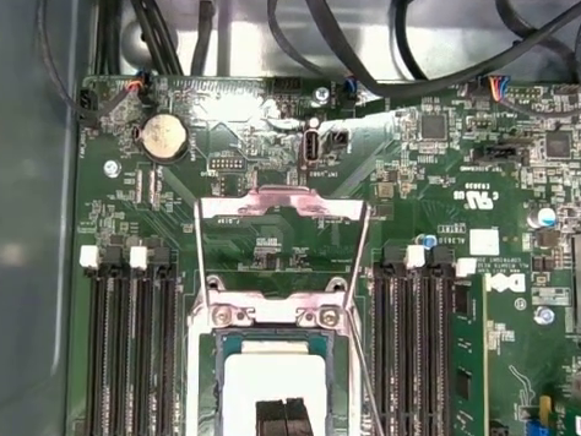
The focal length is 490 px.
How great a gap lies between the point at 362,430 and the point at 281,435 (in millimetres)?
97

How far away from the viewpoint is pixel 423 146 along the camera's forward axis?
0.228 metres

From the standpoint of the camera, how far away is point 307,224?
8.65 inches

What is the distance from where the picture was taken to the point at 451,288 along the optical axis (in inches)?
8.43

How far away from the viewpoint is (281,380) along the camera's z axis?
204 millimetres

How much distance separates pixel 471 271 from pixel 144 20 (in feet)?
0.618

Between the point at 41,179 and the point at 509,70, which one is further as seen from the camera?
the point at 509,70

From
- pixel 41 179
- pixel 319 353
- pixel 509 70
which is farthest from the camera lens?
pixel 509 70

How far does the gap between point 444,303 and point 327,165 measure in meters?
0.079

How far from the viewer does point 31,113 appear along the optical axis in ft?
0.574

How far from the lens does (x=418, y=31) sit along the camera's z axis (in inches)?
9.72

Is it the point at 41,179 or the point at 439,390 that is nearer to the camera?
the point at 41,179

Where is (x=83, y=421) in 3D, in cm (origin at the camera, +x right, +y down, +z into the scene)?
(-8.9, 8.8, 20.1)

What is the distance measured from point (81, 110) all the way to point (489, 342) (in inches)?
8.05

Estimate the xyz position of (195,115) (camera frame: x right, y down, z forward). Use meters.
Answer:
(-0.044, -0.047, 0.221)

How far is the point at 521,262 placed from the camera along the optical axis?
226 mm

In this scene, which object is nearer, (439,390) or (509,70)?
(439,390)

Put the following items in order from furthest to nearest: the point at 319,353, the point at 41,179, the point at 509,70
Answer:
the point at 509,70
the point at 319,353
the point at 41,179

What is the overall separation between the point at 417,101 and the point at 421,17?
1.96 inches

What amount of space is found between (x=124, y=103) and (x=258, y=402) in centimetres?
14.5

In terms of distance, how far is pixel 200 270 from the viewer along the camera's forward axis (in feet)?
0.674

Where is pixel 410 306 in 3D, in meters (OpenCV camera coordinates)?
(0.052, 0.039, 0.216)

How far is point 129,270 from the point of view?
20.3 centimetres
